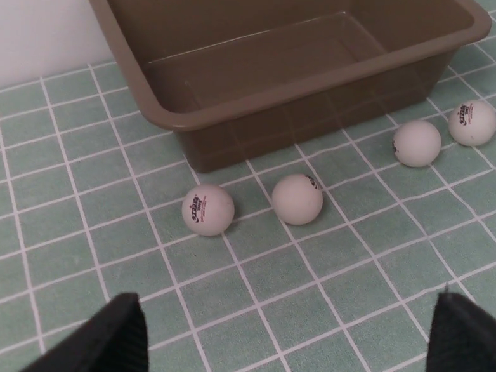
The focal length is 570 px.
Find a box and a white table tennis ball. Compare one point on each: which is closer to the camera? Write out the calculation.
Box: pixel (274, 47), depth: about 60.5 cm
White table tennis ball: pixel (297, 199), depth: about 42.6 cm
Compare the depths: 42.6 < 60.5
Closer: white table tennis ball
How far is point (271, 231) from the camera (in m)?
0.448
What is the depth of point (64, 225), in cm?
44.9
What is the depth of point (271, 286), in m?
0.415
